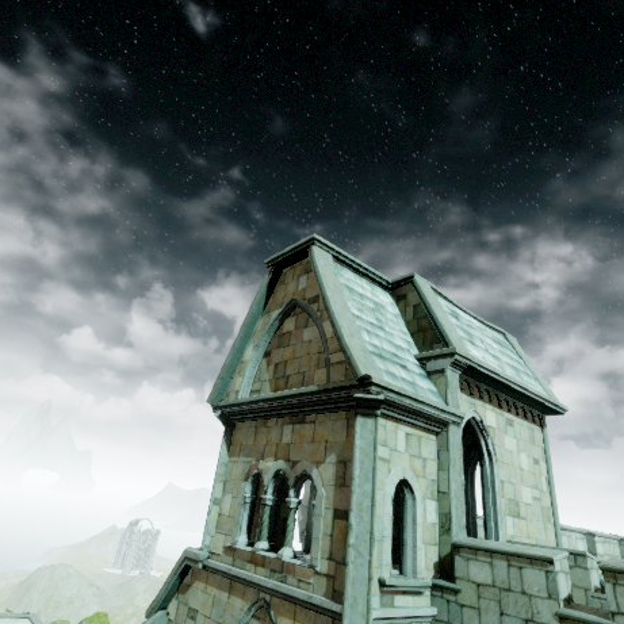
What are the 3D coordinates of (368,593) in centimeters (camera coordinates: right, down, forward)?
(104, 520, 834)

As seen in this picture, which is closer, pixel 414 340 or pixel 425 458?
pixel 425 458

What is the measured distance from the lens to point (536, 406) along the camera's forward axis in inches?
589

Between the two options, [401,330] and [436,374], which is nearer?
[436,374]

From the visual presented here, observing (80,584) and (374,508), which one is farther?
(80,584)

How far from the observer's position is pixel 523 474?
13.7 meters

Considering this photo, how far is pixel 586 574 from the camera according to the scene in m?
10.6

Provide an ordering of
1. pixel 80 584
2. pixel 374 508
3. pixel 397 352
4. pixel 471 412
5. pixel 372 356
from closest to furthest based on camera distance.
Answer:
pixel 374 508 → pixel 372 356 → pixel 397 352 → pixel 471 412 → pixel 80 584

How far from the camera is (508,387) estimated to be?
13.4 metres

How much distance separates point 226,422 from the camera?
13.6 m

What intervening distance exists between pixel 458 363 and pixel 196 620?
948 cm

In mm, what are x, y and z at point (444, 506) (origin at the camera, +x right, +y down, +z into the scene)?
(3094, 4579, 10479)

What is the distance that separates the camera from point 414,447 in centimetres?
1057

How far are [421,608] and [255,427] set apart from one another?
231 inches

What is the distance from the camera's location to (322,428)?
10.6 meters

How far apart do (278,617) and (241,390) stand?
5697mm

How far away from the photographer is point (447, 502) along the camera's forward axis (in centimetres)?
1047

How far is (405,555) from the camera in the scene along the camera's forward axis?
973 centimetres

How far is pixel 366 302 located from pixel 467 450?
807 centimetres

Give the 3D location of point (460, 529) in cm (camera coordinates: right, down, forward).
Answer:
(342, 504, 1037)

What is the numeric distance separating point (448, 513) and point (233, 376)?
721 centimetres

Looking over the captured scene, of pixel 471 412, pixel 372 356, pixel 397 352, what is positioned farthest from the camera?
pixel 471 412

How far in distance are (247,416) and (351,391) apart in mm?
4473
